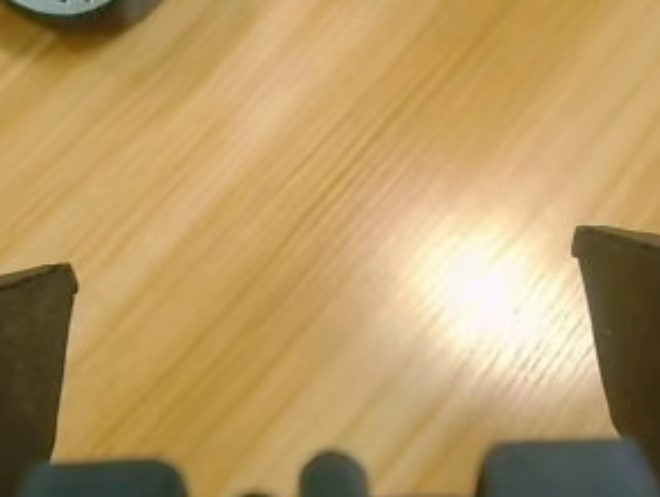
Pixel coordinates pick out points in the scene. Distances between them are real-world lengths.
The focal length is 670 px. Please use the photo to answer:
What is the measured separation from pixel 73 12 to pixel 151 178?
64mm

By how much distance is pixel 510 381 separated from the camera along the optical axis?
0.874 ft

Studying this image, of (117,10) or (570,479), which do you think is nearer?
(570,479)

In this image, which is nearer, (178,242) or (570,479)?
(570,479)

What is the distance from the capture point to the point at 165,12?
28.8cm

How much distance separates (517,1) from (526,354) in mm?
154

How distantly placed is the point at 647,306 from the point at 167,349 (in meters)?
0.19

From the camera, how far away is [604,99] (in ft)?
0.99

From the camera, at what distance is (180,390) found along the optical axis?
251 millimetres

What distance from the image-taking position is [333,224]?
0.898 feet

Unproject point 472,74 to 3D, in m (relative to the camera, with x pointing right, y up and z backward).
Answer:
(0.060, 0.073, -0.298)

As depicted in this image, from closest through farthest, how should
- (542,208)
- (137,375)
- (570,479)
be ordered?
1. (570,479)
2. (137,375)
3. (542,208)

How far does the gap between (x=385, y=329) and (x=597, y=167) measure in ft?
0.38

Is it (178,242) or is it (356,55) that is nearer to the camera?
(178,242)

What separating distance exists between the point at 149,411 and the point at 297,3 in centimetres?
17.8

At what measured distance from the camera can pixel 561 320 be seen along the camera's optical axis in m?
0.28

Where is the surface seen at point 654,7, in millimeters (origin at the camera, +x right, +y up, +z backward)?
(144, 106, -316)

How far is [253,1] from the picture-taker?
0.29m

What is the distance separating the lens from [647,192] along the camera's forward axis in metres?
0.29

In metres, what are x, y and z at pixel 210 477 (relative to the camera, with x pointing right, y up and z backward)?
(-0.045, -0.085, -0.244)

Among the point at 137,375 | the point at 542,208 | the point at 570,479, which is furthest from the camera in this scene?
the point at 542,208

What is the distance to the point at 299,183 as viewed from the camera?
0.907 ft

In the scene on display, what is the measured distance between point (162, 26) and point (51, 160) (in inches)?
2.83
